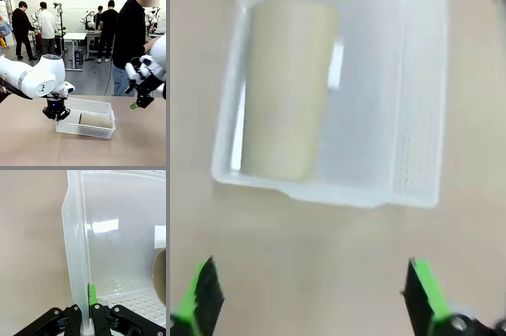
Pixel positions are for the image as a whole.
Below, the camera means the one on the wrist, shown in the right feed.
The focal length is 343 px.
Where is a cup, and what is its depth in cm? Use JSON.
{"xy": [288, 90], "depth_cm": 27.6}
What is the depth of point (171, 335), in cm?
8.5
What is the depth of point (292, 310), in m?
0.34
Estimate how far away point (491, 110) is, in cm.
44.4
